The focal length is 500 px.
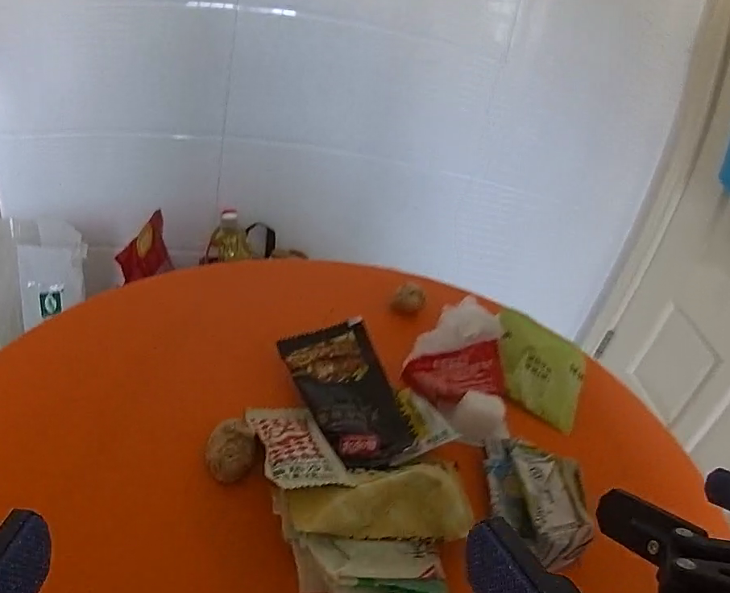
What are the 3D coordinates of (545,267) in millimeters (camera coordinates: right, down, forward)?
(558, -99, 1470)

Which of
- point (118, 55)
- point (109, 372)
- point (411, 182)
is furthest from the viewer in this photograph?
point (411, 182)

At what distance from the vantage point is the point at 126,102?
103.6cm

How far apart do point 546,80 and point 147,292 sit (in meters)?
1.139

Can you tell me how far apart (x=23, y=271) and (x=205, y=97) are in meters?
0.605

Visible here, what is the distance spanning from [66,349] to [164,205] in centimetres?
95.7

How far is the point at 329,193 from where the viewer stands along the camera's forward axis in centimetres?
125.8

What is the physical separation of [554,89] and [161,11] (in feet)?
3.166

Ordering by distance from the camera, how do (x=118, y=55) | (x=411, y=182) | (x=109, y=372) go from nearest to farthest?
(x=109, y=372), (x=118, y=55), (x=411, y=182)

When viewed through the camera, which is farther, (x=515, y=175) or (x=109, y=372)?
(x=515, y=175)

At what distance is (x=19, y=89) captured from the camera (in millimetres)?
944

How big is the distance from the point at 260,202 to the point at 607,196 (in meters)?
1.004

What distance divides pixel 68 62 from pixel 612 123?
4.611 ft

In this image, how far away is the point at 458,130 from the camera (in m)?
1.205

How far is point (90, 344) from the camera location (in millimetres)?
344

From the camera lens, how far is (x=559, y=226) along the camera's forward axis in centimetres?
139.3

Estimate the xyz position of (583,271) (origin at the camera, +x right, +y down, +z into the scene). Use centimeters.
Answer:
(70.6, -9.5, 149.3)

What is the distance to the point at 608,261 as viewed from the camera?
1486mm

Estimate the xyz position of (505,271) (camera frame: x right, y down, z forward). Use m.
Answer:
(0.426, -0.079, 1.465)

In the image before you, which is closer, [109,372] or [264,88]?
[109,372]

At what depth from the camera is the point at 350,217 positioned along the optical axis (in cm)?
130.5

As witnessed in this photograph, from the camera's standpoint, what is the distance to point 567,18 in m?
1.053

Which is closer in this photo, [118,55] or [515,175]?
[118,55]
